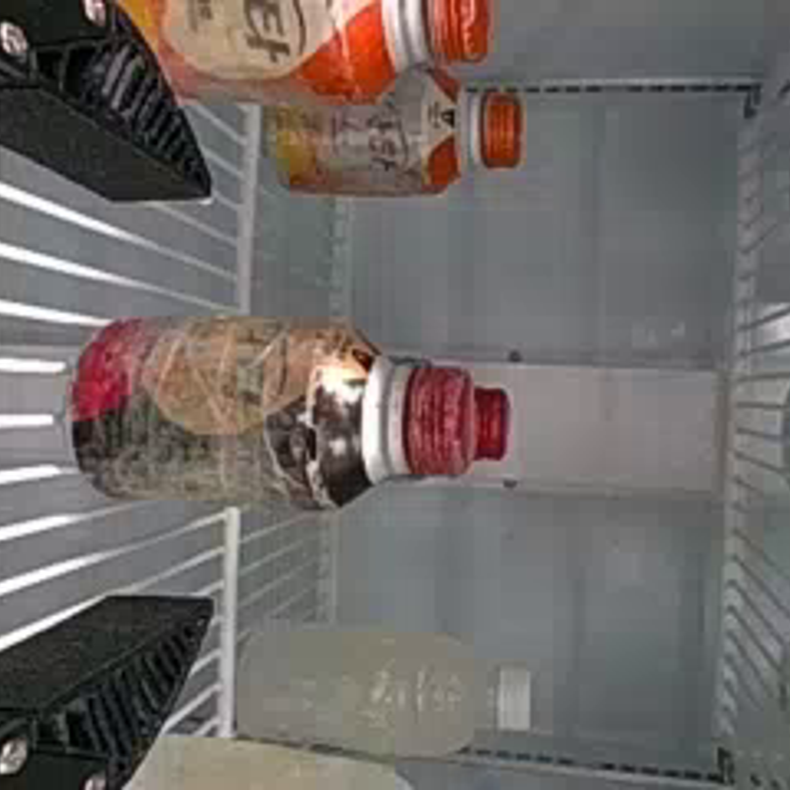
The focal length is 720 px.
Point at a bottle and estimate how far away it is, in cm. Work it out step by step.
Pixel: (245, 413)
Endpoints: (284, 504), (293, 323)
Size in the image = √((293 − 284)² + (504 − 323)²) = 181 px
True size ≈ 5.9 cm
Distance = focal length × true size / size in the image = 720 × 5.9 / 181 = 23.5 cm
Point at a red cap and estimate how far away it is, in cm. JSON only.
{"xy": [469, 44], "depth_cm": 23.8}
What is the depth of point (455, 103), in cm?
35.6
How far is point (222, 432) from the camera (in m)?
0.223
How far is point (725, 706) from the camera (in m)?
0.472
